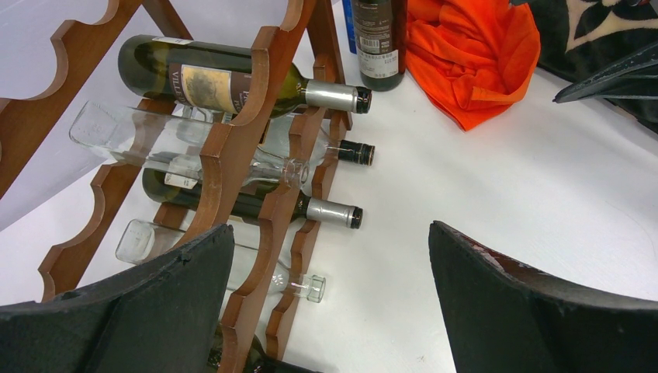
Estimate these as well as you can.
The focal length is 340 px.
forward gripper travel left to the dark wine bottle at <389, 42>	368 mm
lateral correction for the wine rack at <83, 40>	237 mm to the left
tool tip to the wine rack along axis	231 mm
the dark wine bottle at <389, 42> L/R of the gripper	right
